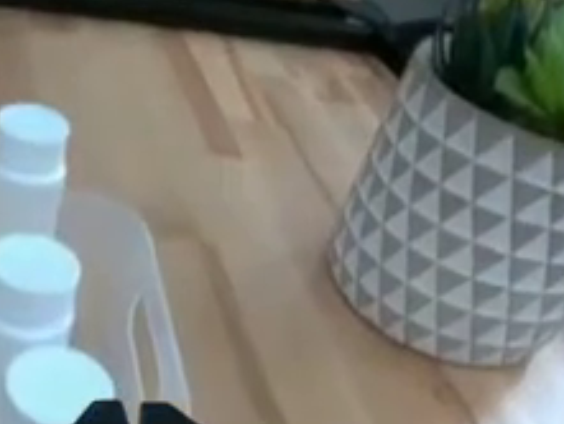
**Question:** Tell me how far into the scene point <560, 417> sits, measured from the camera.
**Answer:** The camera is 17.8in from point <560, 417>.

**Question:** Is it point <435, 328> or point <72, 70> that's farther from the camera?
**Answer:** My answer is point <72, 70>.

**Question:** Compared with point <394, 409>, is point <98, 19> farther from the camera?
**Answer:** yes

